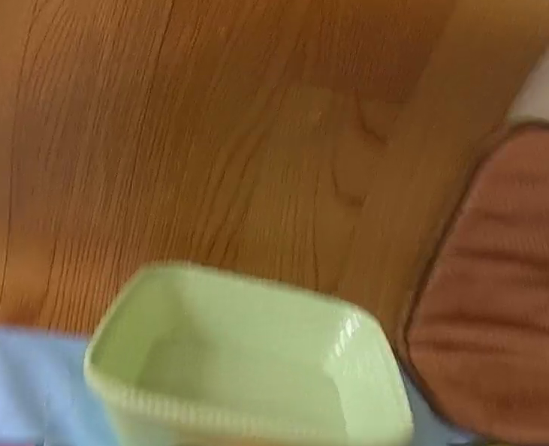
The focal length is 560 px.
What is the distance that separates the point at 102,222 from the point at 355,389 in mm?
218

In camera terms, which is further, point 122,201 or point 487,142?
point 487,142

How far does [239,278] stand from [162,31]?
0.608 feet

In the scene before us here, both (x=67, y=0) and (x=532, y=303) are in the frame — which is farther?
(x=532, y=303)

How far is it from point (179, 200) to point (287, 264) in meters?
0.103

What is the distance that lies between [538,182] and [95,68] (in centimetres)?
35.7

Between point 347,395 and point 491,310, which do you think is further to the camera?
point 491,310

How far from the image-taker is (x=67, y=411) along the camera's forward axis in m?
0.290

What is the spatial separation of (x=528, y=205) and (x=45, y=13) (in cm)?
40.2

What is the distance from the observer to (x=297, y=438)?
24.5 cm

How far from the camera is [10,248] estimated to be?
387 millimetres

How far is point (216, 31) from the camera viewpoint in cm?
34.9

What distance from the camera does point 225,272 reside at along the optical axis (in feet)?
1.354

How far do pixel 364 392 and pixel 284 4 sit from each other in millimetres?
258

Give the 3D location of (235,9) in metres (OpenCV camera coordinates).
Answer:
(-0.028, -0.139, 0.344)

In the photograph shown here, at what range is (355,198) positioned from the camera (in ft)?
1.432

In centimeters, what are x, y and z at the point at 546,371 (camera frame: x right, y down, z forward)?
(26.2, 13.6, 48.1)

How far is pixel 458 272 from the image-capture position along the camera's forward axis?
46.1 centimetres

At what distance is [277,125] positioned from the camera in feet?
1.289

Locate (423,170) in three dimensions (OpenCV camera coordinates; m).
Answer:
(0.117, -0.045, 0.435)

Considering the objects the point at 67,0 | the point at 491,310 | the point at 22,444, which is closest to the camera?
the point at 22,444

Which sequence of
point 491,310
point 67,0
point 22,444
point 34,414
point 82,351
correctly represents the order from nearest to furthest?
point 22,444 → point 34,414 → point 67,0 → point 82,351 → point 491,310

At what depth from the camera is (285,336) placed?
41.0 cm
